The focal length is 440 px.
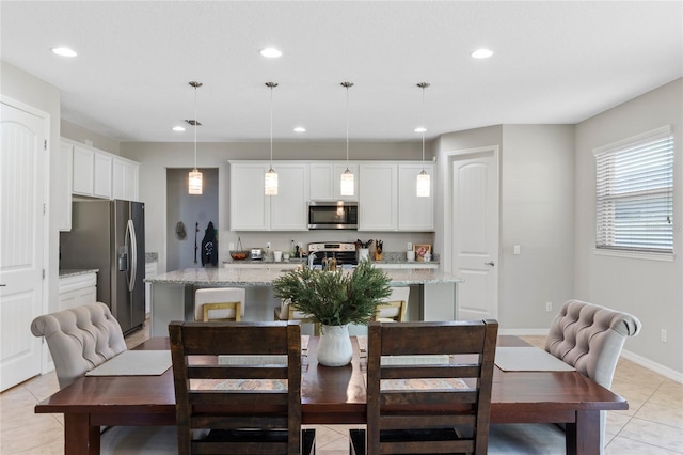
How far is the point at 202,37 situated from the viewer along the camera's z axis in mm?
2877

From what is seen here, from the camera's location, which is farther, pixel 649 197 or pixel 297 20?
pixel 649 197

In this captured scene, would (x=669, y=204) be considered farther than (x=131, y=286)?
No

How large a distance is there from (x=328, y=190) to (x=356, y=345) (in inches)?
161

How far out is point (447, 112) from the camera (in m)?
4.72

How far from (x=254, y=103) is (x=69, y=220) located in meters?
2.32

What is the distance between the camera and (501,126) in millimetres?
5219

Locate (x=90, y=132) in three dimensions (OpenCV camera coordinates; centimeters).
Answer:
(-325, -122, 563)

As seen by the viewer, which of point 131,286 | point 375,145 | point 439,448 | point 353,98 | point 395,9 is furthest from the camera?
point 375,145

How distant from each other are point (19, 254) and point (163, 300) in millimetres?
1144

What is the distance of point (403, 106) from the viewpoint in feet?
14.7

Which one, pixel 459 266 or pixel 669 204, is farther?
pixel 459 266

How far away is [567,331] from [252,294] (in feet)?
8.81

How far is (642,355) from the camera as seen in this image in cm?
408

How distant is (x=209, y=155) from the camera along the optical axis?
641 cm

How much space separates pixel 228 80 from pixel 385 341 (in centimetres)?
307

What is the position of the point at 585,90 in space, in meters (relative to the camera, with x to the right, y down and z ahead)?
(2.21, -1.24, 3.95)

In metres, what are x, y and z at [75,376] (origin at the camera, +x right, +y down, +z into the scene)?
(-1.01, 0.56, 1.65)

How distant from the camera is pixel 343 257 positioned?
6254 mm

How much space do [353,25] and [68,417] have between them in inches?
96.7

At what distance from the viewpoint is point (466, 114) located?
4805mm

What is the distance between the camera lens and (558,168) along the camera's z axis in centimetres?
523

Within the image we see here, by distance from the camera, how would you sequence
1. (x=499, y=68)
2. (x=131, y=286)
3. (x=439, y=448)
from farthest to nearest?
(x=131, y=286), (x=499, y=68), (x=439, y=448)
